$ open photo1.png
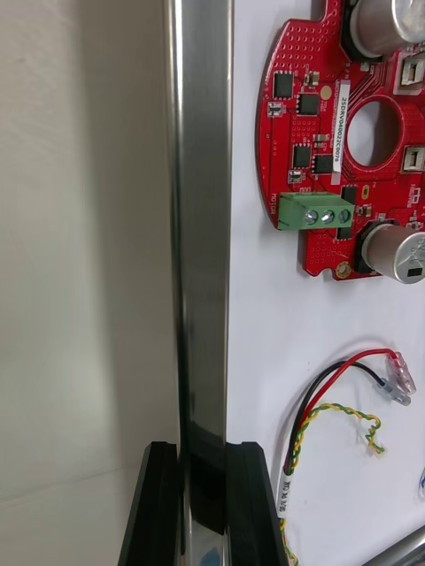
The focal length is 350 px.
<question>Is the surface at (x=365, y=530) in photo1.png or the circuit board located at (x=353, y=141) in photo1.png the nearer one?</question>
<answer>the circuit board located at (x=353, y=141) in photo1.png</answer>
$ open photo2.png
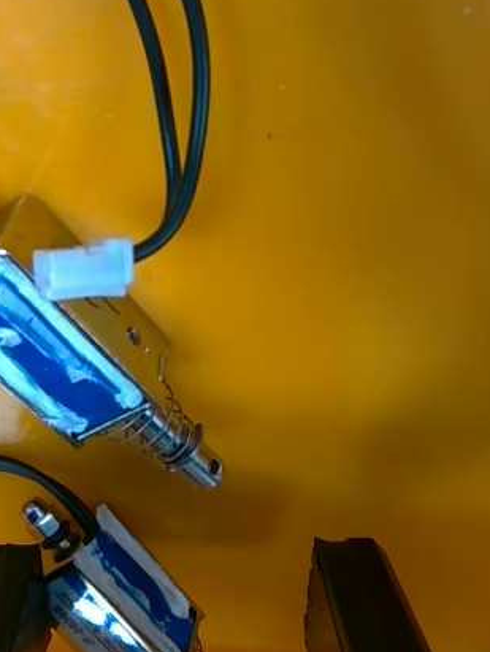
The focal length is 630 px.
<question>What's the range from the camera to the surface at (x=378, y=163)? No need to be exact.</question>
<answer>about 76 millimeters</answer>
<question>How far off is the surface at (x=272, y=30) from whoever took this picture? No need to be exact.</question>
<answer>about 65 millimeters</answer>
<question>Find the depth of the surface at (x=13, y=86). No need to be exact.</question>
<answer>about 66 millimeters</answer>
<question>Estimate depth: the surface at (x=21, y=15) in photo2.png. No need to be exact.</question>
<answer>about 61 millimeters</answer>
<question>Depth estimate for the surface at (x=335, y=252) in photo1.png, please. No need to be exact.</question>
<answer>about 135 millimeters</answer>
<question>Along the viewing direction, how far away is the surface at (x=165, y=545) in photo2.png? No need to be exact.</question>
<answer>about 121 millimeters</answer>
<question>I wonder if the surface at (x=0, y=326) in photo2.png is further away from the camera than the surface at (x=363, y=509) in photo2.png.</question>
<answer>no</answer>
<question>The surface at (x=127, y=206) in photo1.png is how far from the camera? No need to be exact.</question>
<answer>about 102 millimeters</answer>
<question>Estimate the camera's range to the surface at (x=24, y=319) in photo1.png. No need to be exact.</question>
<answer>about 101 millimeters</answer>
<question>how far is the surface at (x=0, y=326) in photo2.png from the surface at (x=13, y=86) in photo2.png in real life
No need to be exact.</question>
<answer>about 28 millimeters</answer>
